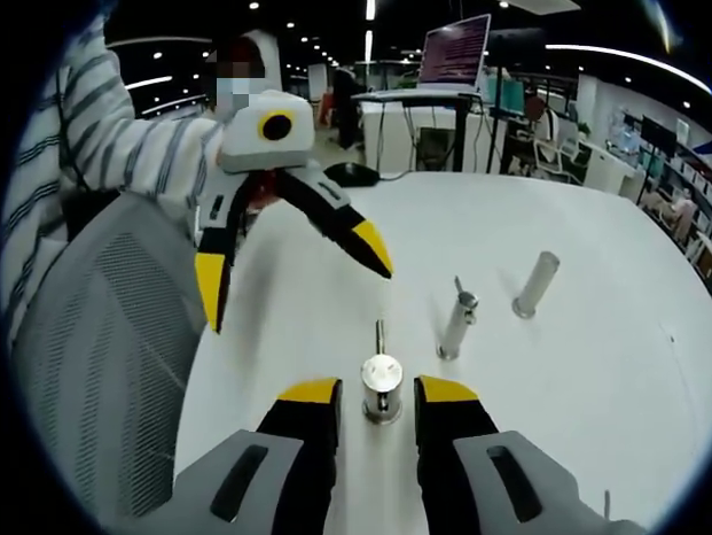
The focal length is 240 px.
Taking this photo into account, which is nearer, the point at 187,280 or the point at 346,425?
the point at 346,425

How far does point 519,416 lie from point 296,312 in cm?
20.7

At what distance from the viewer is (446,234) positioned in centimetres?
28.9

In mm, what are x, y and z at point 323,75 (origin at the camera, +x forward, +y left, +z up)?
(3995, 767, 4130)

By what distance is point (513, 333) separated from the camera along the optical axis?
174 millimetres

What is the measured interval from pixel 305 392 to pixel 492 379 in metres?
0.139

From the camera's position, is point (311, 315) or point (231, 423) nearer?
point (231, 423)

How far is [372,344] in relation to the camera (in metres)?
0.186

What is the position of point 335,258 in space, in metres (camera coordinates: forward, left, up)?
(0.271, 0.023, 0.010)

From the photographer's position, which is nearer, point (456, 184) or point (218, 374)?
point (218, 374)

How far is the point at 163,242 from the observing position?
202 mm

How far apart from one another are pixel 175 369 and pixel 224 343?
6.4 centimetres

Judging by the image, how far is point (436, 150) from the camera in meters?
1.917

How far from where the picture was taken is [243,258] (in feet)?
0.945

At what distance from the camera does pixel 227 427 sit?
13.4 cm

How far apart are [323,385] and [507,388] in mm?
138

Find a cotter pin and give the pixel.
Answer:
(380, 333)

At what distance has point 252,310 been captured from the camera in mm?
223
